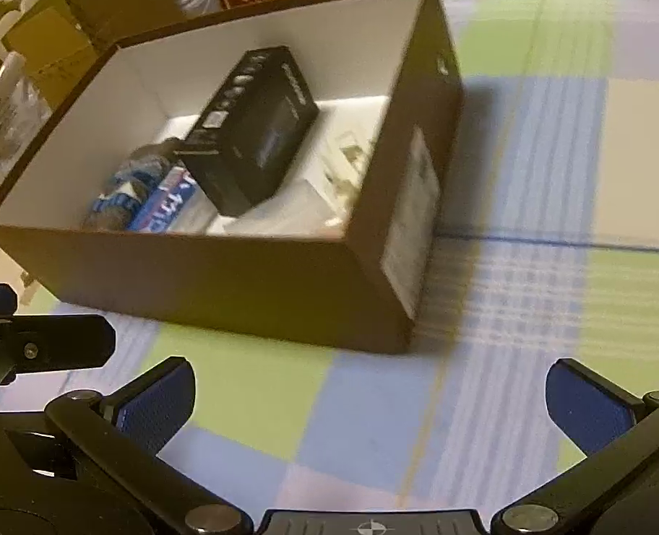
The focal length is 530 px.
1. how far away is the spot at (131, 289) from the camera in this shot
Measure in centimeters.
Roughly 36.7 cm
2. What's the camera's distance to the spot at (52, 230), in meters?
Roughly 0.328 m
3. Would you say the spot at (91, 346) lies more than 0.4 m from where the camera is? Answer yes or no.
No
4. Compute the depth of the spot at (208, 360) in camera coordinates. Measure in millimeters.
Roughly 372 mm
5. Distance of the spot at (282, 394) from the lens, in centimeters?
Roughly 33.6 cm
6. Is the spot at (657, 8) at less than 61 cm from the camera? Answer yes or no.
Yes
